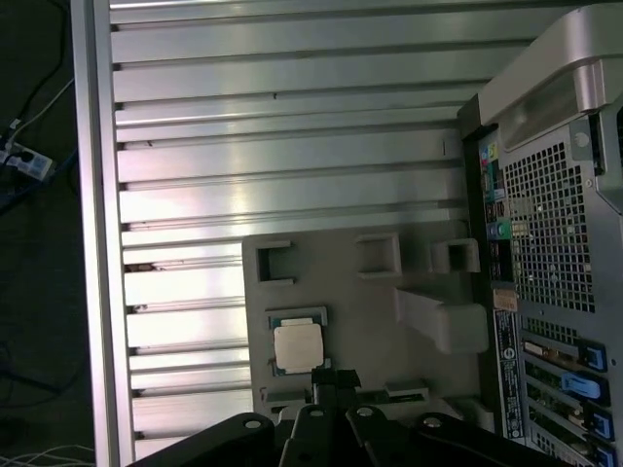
Compute the depth of point (128, 94) in camera coordinates. -> 37.3 centimetres
Please determine whether point (231, 300) is closer to the camera than point (28, 269). Yes or no? -> yes
How much distance lies between the open dark metal computer case at (545, 195) and the grey plastic fixture plate at (370, 311), point to point? -> 17.6 centimetres
Which is further into the scene, the open dark metal computer case at (545, 195) or the grey plastic fixture plate at (370, 311)? -> the grey plastic fixture plate
From where this photo was taken, how far away is point (23, 60)? -> 119.0 centimetres
What depth would a depth sensor at the camera report for point (534, 76)? -> 24.9 centimetres
Let me know the depth of point (570, 407). -> 26.6 centimetres
